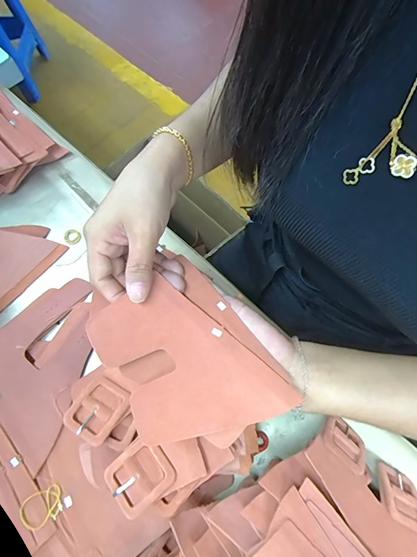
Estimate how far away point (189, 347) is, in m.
0.24
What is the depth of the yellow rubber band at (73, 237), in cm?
43.9
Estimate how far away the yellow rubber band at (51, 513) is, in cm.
31.1
